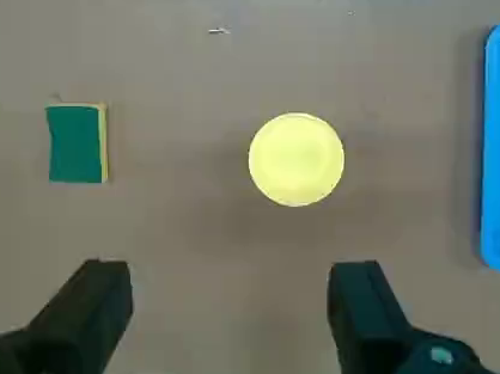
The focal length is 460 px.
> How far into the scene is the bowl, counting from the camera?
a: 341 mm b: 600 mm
b
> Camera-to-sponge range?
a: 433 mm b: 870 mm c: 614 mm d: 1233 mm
c
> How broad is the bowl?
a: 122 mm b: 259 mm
a
